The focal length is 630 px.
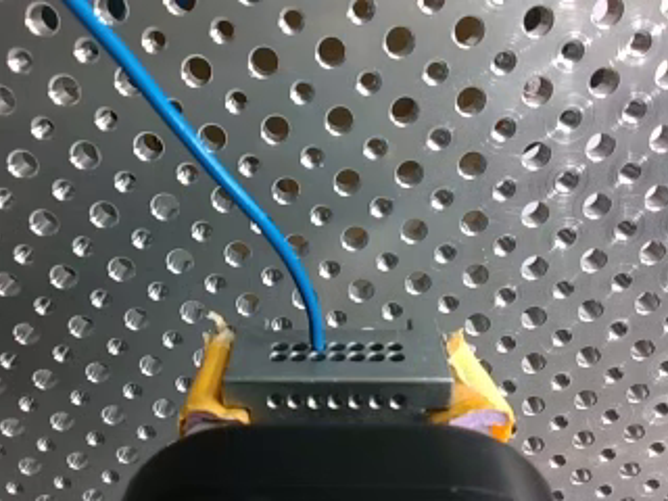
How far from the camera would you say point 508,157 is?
20.2 cm

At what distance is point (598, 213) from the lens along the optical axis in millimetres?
214

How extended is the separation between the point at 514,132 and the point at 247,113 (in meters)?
0.083

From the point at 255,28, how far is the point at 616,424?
201mm

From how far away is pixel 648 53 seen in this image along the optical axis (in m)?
0.190

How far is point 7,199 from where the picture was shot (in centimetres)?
20.5

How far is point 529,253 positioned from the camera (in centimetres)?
21.6

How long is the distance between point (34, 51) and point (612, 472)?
263 mm

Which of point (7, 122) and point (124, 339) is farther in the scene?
point (124, 339)

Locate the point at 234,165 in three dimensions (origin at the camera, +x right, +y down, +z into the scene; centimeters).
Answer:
(-3.2, -2.7, 20.0)

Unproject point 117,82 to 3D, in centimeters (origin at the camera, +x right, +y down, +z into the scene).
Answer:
(-6.4, -5.0, 18.8)

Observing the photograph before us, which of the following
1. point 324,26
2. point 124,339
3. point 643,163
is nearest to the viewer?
point 324,26

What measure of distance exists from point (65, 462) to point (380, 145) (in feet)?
0.579

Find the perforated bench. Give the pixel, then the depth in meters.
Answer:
(556, 209), 0.210 meters

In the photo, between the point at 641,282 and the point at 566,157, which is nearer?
the point at 566,157

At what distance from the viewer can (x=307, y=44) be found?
0.610 ft

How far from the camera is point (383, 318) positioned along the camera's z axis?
0.226m

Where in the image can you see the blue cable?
[224, 178]

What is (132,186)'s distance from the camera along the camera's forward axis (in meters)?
0.203

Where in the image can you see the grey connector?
(339, 387)
